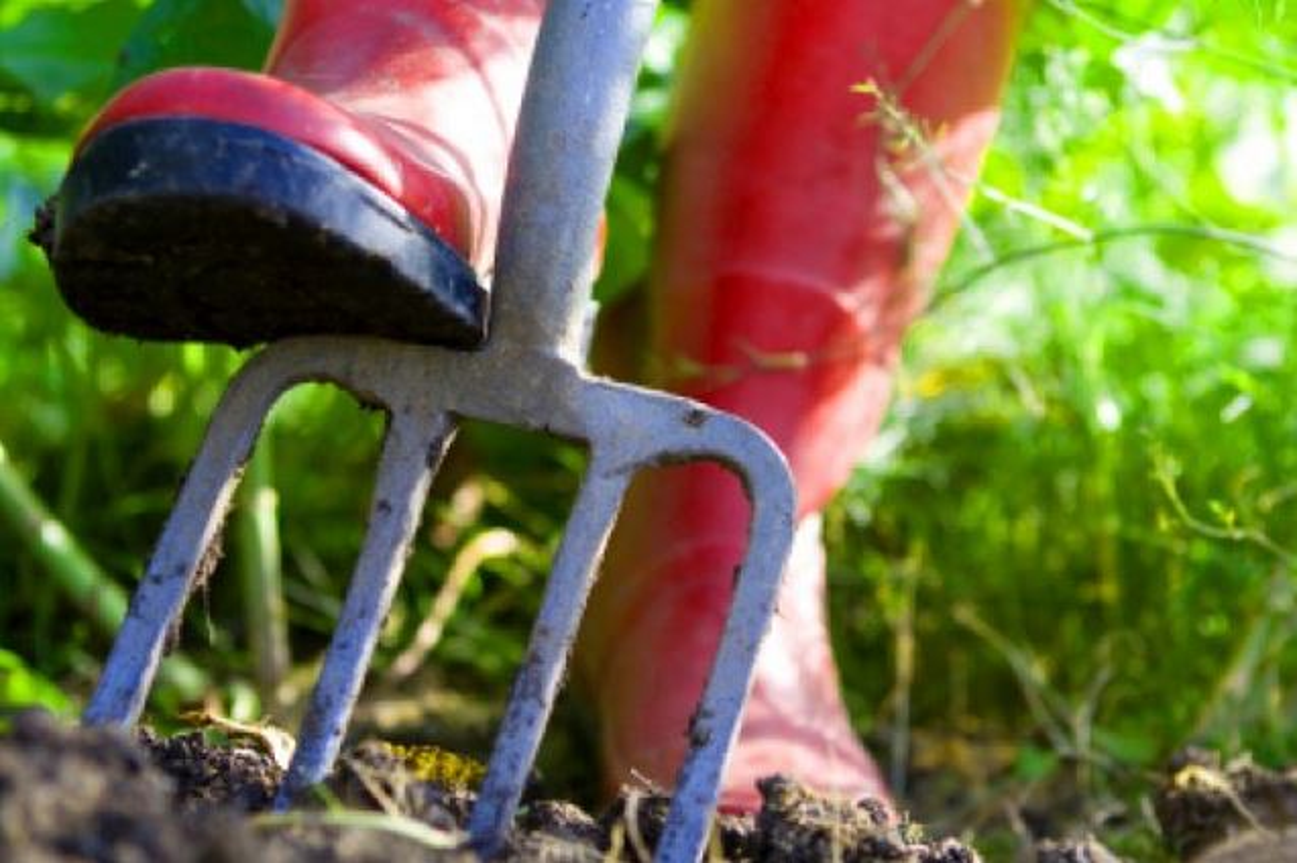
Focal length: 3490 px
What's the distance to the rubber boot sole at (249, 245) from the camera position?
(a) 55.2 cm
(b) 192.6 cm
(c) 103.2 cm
c
